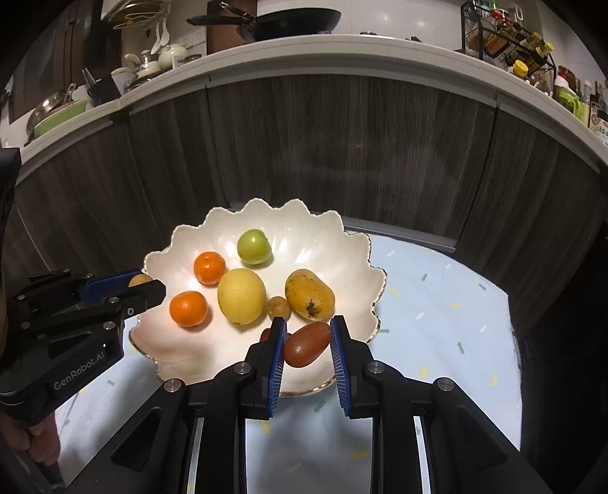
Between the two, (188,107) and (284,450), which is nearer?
(284,450)

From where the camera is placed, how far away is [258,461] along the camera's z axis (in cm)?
15.1

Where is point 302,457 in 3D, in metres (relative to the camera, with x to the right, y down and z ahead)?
(-0.004, 0.174, 0.155)

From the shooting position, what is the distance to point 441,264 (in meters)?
0.323

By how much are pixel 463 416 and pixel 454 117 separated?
0.443 m

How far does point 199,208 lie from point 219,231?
38.9 cm

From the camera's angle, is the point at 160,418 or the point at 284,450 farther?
the point at 284,450

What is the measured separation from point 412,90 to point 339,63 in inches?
5.28

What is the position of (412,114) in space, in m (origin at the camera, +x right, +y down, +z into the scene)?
(0.185, -0.259, 0.322)

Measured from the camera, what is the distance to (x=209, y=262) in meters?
0.283

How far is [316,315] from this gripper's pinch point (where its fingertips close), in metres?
0.109

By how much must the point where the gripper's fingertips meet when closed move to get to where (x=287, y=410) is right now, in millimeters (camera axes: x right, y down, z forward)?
(-20, 104, 62)

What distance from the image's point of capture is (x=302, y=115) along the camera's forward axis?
0.387 meters

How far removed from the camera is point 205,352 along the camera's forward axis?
227 millimetres

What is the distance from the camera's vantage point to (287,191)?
20.37 inches

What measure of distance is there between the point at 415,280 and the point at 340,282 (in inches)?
4.54

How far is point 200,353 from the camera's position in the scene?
224 mm

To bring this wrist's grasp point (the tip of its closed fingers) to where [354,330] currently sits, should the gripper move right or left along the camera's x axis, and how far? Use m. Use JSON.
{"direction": "right", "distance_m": 0.043}

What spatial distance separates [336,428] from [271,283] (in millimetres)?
193

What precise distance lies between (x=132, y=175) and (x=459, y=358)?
37.59 inches

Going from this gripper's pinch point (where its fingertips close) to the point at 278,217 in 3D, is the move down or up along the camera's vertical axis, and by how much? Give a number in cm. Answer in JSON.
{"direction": "up", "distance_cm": 10.2}

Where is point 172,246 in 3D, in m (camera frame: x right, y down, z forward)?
(-0.185, -0.022, 0.284)

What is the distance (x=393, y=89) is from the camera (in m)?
0.301

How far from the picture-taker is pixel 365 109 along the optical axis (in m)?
0.346

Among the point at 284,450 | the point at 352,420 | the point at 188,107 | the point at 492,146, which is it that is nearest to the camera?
the point at 284,450

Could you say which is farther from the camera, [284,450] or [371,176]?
[371,176]

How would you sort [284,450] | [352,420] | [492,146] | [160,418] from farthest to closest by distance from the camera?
[492,146]
[352,420]
[284,450]
[160,418]
